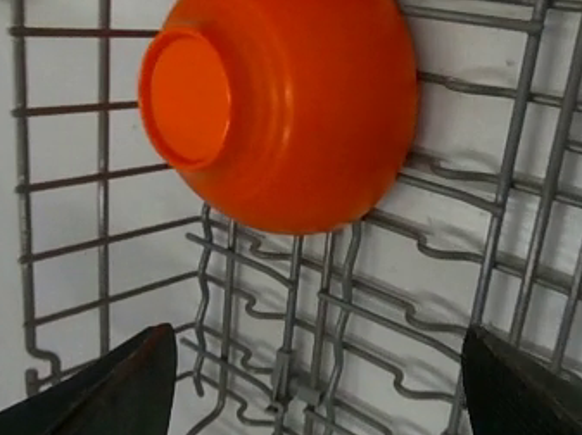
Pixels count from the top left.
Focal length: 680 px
Q: Tell me whether the jaws would still fall short of the bowls at (292, 80) once pushed 7.3 cm along their axis. True or false?
A: true
Q: What's the horizontal offset of the bowls at (292, 80) from the tool tip in this view? Give it in cm.
A: left 0.8 cm
